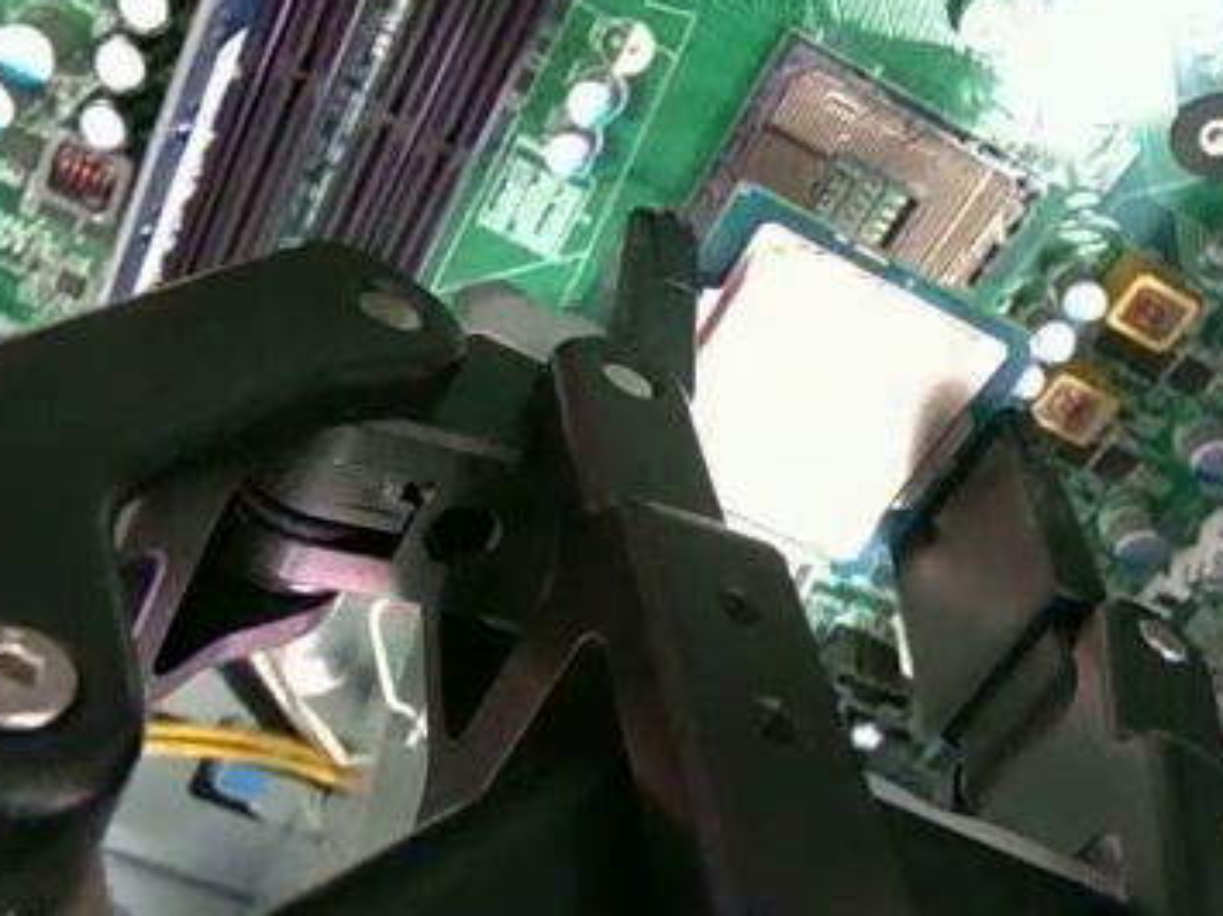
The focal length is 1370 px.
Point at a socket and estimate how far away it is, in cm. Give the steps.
Position in the image: (873, 156)
Endpoints: (737, 121), (990, 261)
Size in the image = √((990 − 737)² + (261 − 121)²) = 289 px
Actual size ≈ 4.2 cm
Distance = focal length × actual size ÷ size in the image = 1370 × 4.2 ÷ 289 = 19.9 cm
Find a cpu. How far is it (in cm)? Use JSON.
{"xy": [831, 373], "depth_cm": 14.6}
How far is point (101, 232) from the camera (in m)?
0.20
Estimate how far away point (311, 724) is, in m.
0.23
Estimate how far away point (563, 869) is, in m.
0.07
